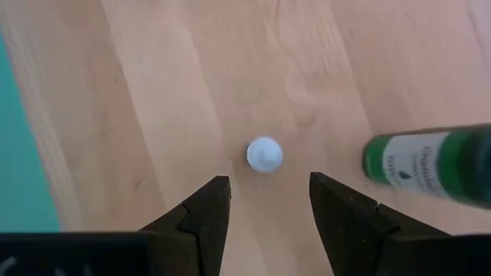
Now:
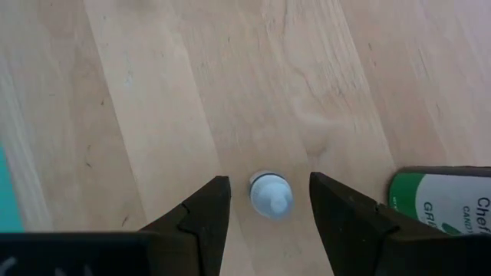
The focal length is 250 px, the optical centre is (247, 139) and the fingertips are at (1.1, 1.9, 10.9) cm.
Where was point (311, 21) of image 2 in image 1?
[301, 12]
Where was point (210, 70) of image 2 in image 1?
[213, 53]
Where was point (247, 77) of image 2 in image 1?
[245, 59]
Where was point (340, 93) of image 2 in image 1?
[325, 72]
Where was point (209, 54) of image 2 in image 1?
[212, 40]
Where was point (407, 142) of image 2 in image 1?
[382, 113]
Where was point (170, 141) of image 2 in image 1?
[178, 115]
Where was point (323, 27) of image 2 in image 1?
[312, 17]
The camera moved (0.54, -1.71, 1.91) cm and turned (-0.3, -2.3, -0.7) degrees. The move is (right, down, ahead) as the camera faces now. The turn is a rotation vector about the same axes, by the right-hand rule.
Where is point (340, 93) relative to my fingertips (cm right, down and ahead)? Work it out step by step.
Same point in image 1: (325, 72)
Lens distortion: small
Corrected for the turn = (325, 72) rotated by (0.3, 2.3, 0.7) degrees = (337, 71)
Shift in y = 71 − 93 = -22 px
Pixels from centre = 71 − 139 = -68 px
Depth = (focal length × move down − pixels from centre × move ahead) / shift = (250 × (-1.71) − (-68) × 1.91) / (-22) = (-427.5 − (-129.88)) / (-22) = -297.62 / (-22) = 13.5 cm
Right of the camera = (x − centre x) × depth / focal length = (340 − 247) × 13.5 / 250 = 5.0 cm
Down from the camera = (y − centre y) × depth / focal length = (93 − 139) × 13.5 / 250 = -2.5 cm
Offset = (right, down, depth) − fingertips = (5.0, -2.5, 13.5) − (1.1, 1.9, 10.9) = (3.9, -4.4, 2.6) cm
Would the fingertips close on that exact spot? no
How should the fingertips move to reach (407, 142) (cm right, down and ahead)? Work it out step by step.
Same point in image 1: (382, 113)
Lens distortion: small
Corrected for the turn = (382, 113) rotated by (0.3, 2.3, 0.7) degrees = (396, 113)
Shift in y = 113 − 142 = -29 px
Pixels from centre = 113 − 139 = -26 px
Depth = (focal length × move down − pixels from centre × move ahead) / shift = (250 × (-1.71) − (-26) × 1.91) / (-29) = (-427.5 − (-49.66)) / (-29) = -377.84 / (-29) = 13.0 cm
Right of the camera = (x − centre x) × depth / focal length = (407 − 247) × 13.0 / 250 = 8.3 cm
Down from the camera = (y − centre y) × depth / focal length = (142 − 139) × 13.0 / 250 = 0.2 cm
Offset = (right, down, depth) − fingertips = (8.3, 0.2, 13.0) − (1.1, 1.9, 10.9) = (7.2, -1.7, 2.1) cm
Would the fingertips close on that exact spot? no
